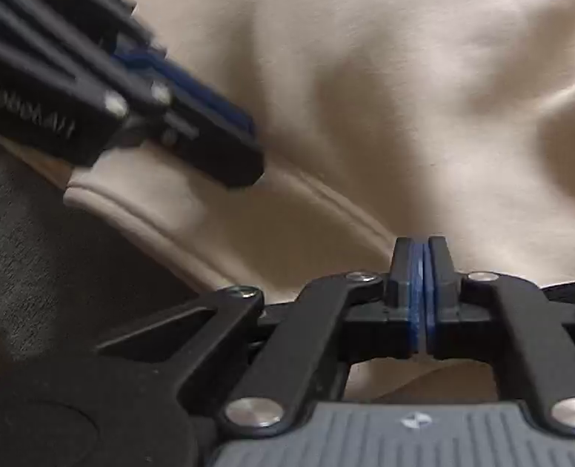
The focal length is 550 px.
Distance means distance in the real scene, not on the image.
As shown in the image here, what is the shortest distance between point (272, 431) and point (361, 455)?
1.1cm

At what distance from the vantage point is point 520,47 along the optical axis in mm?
170

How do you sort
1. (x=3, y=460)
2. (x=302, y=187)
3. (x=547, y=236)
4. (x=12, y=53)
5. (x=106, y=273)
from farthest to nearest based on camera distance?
(x=106, y=273) > (x=302, y=187) > (x=547, y=236) > (x=12, y=53) > (x=3, y=460)

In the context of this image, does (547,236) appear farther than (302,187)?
No

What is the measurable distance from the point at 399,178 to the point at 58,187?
0.17 m

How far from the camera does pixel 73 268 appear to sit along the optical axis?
0.788ft

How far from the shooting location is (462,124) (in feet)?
0.54

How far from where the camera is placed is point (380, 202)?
167mm

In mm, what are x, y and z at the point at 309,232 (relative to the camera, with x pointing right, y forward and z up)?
(7, 177, 0)

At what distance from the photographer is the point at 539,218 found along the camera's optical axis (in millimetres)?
154

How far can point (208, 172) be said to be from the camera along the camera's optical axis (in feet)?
0.58

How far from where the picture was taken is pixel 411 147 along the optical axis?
0.17 m

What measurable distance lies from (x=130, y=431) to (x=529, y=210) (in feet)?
0.44

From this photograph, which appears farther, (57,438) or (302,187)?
(302,187)

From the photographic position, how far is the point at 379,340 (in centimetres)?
9.1

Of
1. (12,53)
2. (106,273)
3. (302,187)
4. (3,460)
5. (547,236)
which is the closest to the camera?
(3,460)

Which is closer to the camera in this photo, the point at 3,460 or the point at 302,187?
the point at 3,460

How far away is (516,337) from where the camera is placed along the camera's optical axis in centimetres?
7.4

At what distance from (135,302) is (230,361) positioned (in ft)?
0.50

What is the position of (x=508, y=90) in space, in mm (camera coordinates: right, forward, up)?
(72, 167, 46)

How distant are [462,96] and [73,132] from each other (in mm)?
119

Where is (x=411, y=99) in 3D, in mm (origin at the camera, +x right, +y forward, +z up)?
(39, 168, 42)

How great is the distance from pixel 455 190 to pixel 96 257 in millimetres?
159
